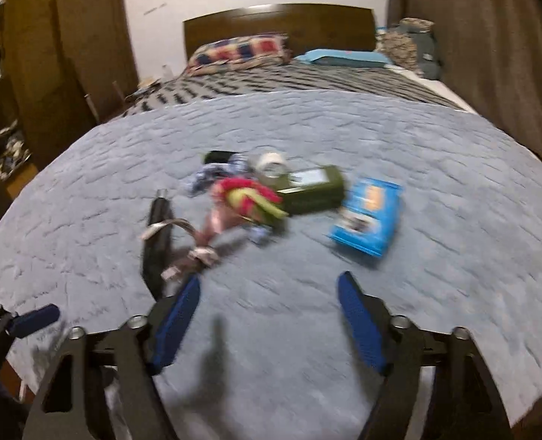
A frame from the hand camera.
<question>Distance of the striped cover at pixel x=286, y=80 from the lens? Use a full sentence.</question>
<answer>The z-distance from the camera to the striped cover at pixel x=286, y=80 is 0.747 m.</answer>
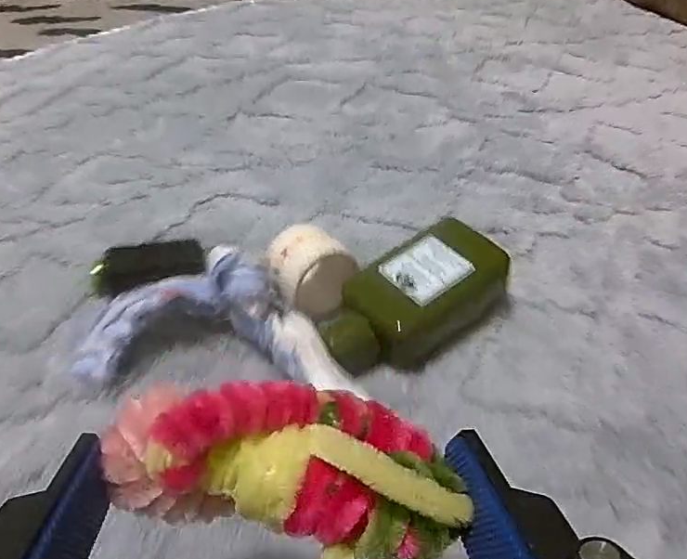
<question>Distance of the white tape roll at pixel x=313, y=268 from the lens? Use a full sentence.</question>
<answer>The z-distance from the camera to the white tape roll at pixel x=313, y=268 is 0.218 m.</answer>
